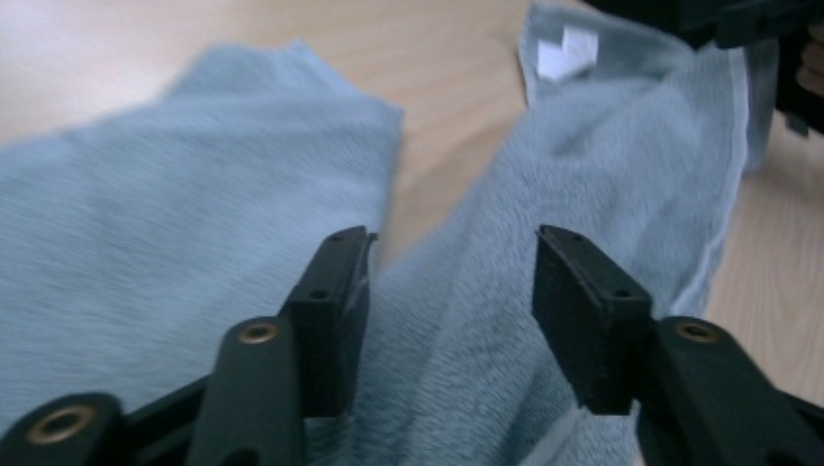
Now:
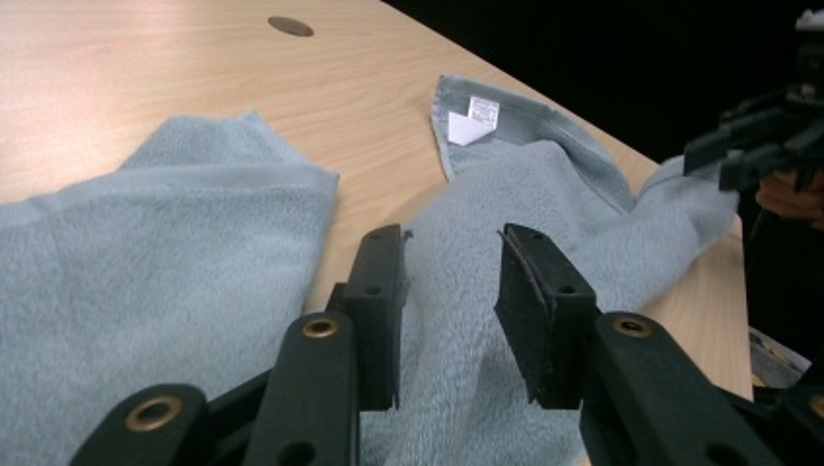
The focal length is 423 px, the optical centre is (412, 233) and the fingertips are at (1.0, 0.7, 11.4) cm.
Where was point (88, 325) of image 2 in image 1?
[127, 280]
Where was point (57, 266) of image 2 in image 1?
[90, 210]
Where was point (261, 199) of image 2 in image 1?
[318, 136]
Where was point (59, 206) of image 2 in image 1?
[92, 140]
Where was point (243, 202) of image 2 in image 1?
[298, 140]
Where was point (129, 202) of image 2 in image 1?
[170, 137]
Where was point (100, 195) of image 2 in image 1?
[137, 128]
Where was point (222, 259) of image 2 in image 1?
[278, 204]
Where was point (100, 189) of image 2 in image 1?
[137, 122]
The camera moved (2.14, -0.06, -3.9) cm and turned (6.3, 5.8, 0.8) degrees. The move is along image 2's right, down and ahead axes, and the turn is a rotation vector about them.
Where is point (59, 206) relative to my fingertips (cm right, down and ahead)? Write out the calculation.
Match in image 1: (92, 140)
Lens distortion: small
Without the rotation = (92, 140) rotated by (-6.3, -5.8, -0.8) degrees = (25, 187)
Shift in x = 25 - 59 = -34 px
Pixels from centre = 25 - 412 = -387 px
Depth = (focal length * move right - pixels from centre * move ahead) / shift = (423 * 2.14 - (-387) * (-3.9)) / (-34) = (905.22 - 1509.3) / (-34) = -604.08 / (-34) = 17.8 cm
Right of the camera: about -15.0 cm
Down from the camera: about -1.1 cm
Offset = (right, down, depth) - fingertips = (-15.0, -1.1, 17.8) - (1.0, 0.7, 11.4) = (-16.0, -1.8, 6.4) cm
Would the fingertips close on that exact spot? no
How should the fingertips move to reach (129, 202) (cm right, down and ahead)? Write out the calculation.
Match in image 1: (170, 137)
Lens distortion: small, but there's too little parallax to triangulate reliably
Depth by eye: about 19.3 cm
Right of the camera = (x - centre x) * depth / focal length = (129 - 412) * 19.3 / 423 = -12.9 cm
Down from the camera = (y - centre y) * depth / focal length = (202 - 233) * 19.3 / 423 = -1.4 cm
Offset = (right, down, depth) - fingertips = (-12.9, -1.4, 19.3) - (1.0, 0.7, 11.4) = (-13.9, -2.1, 7.9) cm
Would the fingertips close on that exact spot? no
